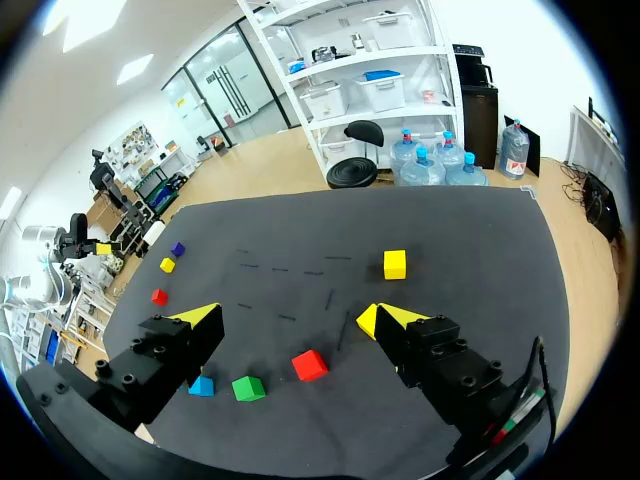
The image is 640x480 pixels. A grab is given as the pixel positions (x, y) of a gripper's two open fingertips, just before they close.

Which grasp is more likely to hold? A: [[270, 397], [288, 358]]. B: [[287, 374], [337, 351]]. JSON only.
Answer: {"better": "B", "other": "misses"}

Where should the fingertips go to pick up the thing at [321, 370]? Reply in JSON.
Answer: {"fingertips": [[295, 375], [331, 358]]}

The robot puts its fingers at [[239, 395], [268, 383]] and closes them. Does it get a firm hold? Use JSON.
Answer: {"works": true}

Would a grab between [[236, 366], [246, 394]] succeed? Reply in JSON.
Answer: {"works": false, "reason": "finger_hits_object"}

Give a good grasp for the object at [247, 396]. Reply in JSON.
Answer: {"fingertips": [[247, 375], [259, 404]]}

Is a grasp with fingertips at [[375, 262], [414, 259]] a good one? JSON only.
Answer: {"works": true}

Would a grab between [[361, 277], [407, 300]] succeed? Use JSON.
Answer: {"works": false, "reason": "misses"}

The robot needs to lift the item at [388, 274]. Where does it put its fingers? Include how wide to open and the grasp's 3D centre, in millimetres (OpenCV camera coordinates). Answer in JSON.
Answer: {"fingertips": [[378, 269], [412, 267]], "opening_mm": 52, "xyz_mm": [129, 52, 286]}

